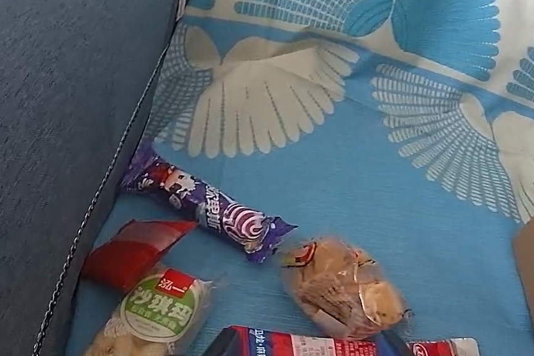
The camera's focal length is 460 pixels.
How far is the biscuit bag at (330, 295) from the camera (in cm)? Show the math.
Real span ≈ 4.8 cm
Edge pixels: (306, 314), (376, 262)
Span in pixels = sqrt((376 - 306)^2 + (314 - 262)^2) = 87 px
Distance = focal length * real span / span in pixels = 460 * 4.8 / 87 = 25.4 cm
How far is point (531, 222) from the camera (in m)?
0.35
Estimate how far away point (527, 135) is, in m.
0.47
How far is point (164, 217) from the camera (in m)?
0.30
